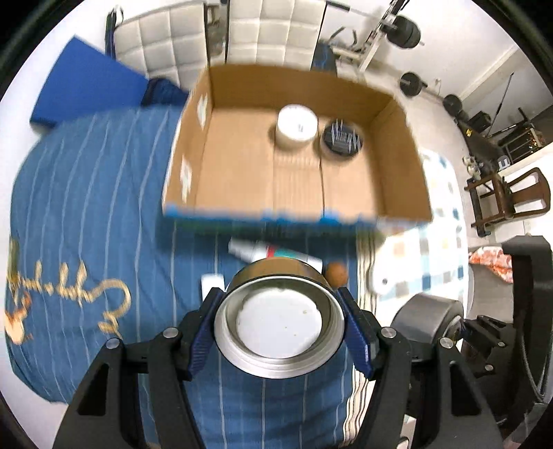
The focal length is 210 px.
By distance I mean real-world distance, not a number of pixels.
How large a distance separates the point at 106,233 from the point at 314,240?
0.34 m

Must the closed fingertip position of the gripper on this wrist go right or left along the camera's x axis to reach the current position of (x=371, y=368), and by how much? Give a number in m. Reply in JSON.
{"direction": "right", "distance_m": 0.034}

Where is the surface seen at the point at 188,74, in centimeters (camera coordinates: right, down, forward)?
(-36.2, -65.0, 62.3)

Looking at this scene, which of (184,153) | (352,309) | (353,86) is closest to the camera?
(352,309)

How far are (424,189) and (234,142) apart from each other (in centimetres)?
30.2

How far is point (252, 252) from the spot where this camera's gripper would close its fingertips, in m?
0.16

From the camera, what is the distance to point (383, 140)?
325 mm

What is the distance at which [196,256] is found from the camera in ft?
0.94

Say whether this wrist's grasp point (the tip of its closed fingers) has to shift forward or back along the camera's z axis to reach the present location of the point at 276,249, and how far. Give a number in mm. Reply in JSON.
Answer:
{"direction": "forward", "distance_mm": 174}

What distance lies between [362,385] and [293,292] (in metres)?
0.34

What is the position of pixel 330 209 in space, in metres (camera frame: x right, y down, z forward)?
(0.084, -0.039, 0.328)

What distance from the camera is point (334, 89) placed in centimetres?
30.2

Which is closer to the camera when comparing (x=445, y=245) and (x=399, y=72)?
(x=445, y=245)

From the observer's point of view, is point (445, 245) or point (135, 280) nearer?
point (135, 280)

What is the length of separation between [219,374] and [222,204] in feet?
0.84

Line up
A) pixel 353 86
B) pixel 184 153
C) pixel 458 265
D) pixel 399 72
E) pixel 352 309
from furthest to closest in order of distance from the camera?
pixel 399 72 → pixel 458 265 → pixel 353 86 → pixel 184 153 → pixel 352 309

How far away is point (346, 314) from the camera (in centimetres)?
9.1

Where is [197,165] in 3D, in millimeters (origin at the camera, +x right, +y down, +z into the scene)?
(-123, -106, 299)

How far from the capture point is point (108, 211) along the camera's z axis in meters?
0.27

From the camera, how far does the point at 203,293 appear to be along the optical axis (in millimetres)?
267

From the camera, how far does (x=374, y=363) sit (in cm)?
6.2

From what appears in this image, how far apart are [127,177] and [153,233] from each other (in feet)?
0.39

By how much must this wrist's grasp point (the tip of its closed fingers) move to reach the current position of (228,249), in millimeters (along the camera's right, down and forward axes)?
(-70, -14, 164)

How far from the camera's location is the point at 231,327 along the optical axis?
9.1 centimetres

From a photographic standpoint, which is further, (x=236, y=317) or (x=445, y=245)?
(x=445, y=245)

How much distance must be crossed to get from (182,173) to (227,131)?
5.29 inches

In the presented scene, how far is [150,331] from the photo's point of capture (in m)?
0.25
